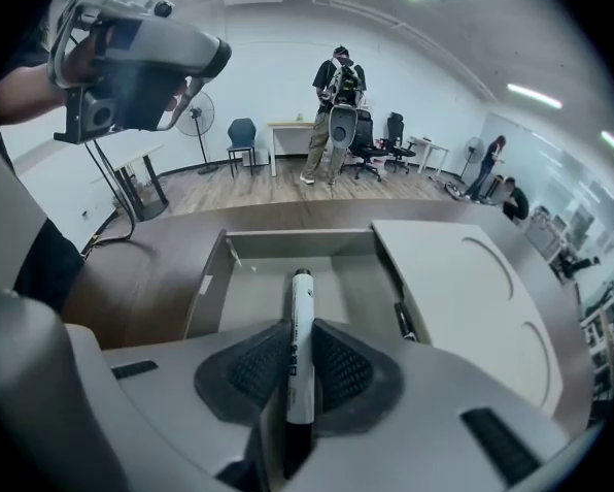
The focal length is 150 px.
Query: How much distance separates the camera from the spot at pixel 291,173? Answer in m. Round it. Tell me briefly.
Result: About 2.3m.
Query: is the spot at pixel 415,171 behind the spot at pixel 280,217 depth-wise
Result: yes
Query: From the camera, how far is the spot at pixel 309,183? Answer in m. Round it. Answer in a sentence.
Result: It's about 2.0m away.
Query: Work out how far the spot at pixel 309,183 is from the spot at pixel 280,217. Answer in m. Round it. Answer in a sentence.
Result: They're about 2.0m apart.
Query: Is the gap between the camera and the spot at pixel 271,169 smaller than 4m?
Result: yes
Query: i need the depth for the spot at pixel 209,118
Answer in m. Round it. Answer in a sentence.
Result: The spot at pixel 209,118 sits about 1.9m away.
